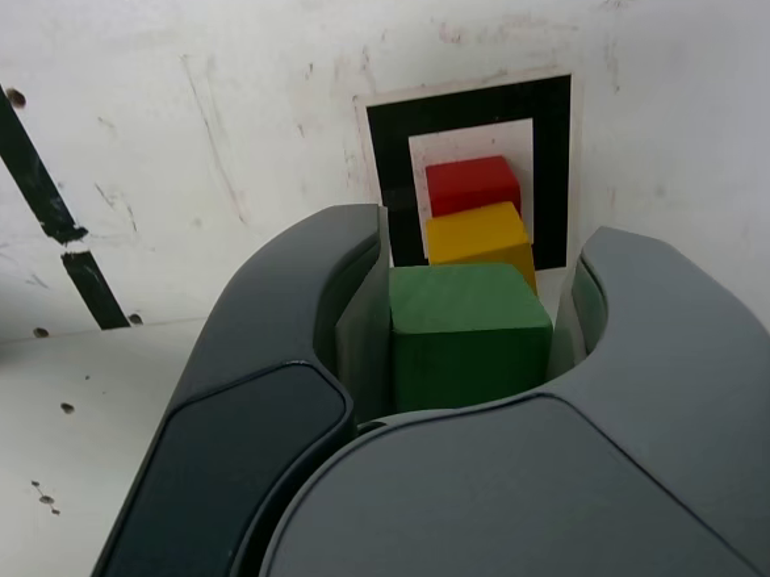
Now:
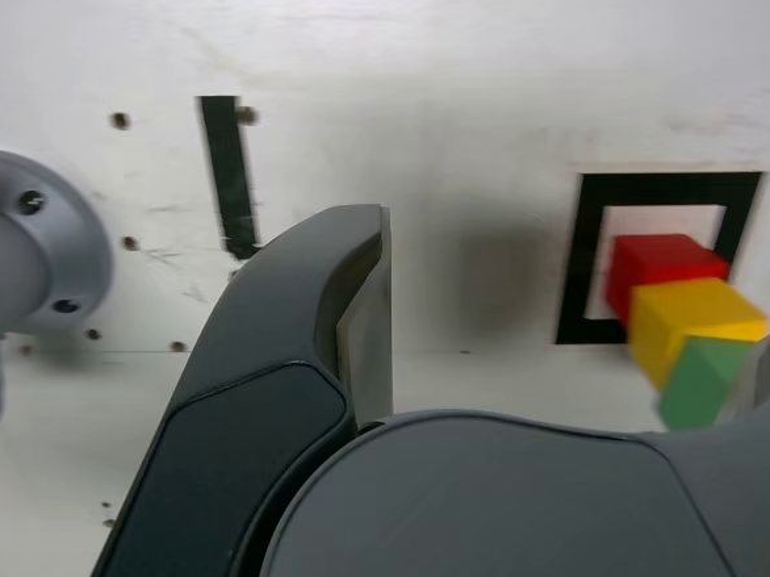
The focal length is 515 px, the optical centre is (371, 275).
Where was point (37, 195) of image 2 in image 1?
out of view
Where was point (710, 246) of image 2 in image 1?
[530, 165]
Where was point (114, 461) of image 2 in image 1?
[26, 443]
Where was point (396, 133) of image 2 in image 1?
[164, 94]
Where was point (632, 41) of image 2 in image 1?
out of view
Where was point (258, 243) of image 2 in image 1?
[76, 224]
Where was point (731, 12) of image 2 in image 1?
out of view
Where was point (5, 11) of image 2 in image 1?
out of view
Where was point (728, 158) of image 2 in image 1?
[522, 65]
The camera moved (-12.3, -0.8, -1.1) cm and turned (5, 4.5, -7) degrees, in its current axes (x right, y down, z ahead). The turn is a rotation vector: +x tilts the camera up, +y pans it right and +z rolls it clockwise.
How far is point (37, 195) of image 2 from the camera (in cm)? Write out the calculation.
Match in image 1: out of view, so can't triangulate
Depth ≈ 26.6 cm
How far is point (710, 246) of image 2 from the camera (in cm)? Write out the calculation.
Match in image 1: (530, 165)
Lens distortion: small
With the camera's turn undone = (530, 165) rotated by (-5, -4.5, 7) degrees = (494, 230)
Disparity in x = 494 − 710 = -216 px
Pixels from centre = 494 − 371 = 123 px
Depth = (focal length × move right − pixels from centre × move ahead) ÷ disparity = (515 × (-12.3) − 123 × (-1.1)) ÷ (-216) = (-6334.5 − (-135.3)) ÷ (-216) = -6199.2 ÷ (-216) = 28.7 cm
